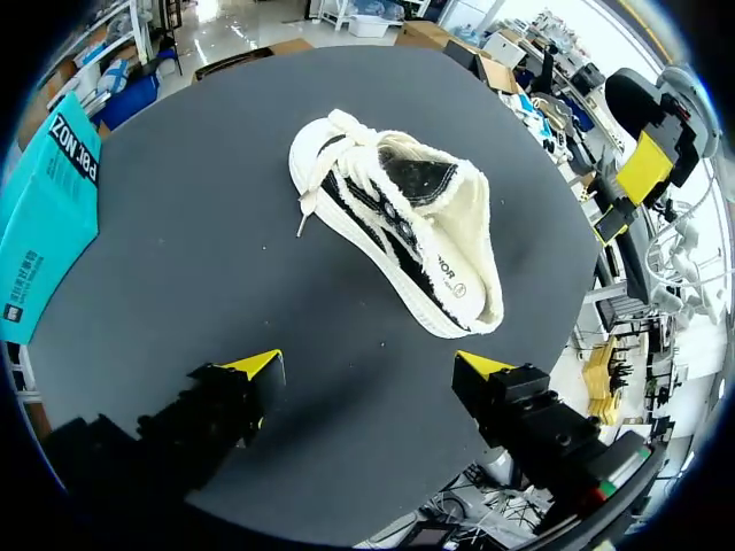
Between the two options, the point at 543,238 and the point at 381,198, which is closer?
the point at 381,198

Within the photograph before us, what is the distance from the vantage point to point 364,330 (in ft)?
0.682

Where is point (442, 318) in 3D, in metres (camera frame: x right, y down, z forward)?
(0.063, 0.043, 0.201)

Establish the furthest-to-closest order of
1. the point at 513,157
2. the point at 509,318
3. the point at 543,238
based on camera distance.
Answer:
the point at 513,157 > the point at 543,238 > the point at 509,318

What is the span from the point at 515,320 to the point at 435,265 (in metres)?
0.181

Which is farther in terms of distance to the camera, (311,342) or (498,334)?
(498,334)

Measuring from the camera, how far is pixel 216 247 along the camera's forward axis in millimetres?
192

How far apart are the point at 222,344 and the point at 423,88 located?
482 mm

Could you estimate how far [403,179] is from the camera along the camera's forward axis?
0.491ft

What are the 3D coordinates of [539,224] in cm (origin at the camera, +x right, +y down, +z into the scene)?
(27.3, -7.2, 31.7)

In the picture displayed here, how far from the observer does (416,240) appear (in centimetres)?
13.9

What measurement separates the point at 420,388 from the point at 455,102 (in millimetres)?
465

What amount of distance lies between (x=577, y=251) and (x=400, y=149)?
1.371 ft

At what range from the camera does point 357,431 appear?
182 millimetres

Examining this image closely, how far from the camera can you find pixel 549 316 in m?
0.275

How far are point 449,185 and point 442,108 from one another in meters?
0.317

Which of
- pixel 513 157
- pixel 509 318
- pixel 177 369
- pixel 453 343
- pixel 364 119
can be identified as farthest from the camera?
pixel 513 157

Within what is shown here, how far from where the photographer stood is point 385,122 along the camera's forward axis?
286mm

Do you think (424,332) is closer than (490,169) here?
Yes

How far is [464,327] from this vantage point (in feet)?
0.616

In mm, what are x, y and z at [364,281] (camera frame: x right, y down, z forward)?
(-5, 11, 220)

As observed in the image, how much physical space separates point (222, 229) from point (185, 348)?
117 millimetres

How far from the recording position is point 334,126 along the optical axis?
0.589ft
